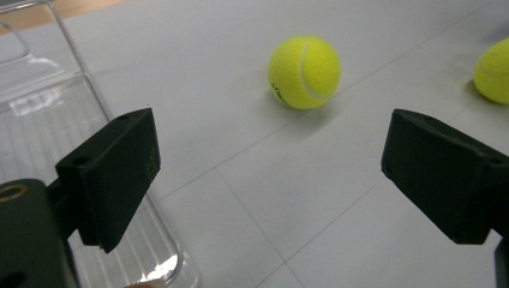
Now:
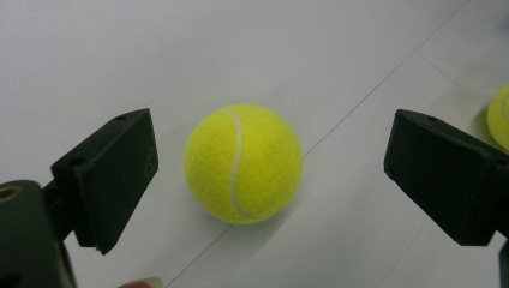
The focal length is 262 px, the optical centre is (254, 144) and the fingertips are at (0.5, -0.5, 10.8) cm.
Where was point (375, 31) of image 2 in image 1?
[387, 34]
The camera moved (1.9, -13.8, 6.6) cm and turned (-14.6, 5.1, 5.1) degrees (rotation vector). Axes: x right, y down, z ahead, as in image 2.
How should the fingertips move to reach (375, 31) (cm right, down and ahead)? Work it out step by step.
Same point in image 1: (387, 34)
Lens distortion: small
Without the rotation = (387, 34) rotated by (14.6, -5.1, -5.1) degrees = (363, -62)
Shift in y = -62 - 31 = -93 px
Pixels from centre = -62 - 144 = -206 px
Depth = (focal length * move down - pixels from centre * move ahead) / shift = (262 * (-13.8) - (-206) * 6.6) / (-93) = (-3615.6 - (-1359.6)) / (-93) = -2256 / (-93) = 24.3 cm
Right of the camera = (x - centre x) * depth / focal length = (375 - 254) * 24.3 / 262 = 11.2 cm
Down from the camera = (y - centre y) * depth / focal length = (31 - 144) * 24.3 / 262 = -10.5 cm
From the fingertips = (right, down, depth) - fingertips = (11.2, -10.5, 24.3) - (0.5, -0.5, 10.8) = (10.7, -10.0, 13.5) cm
Between the fingers? no
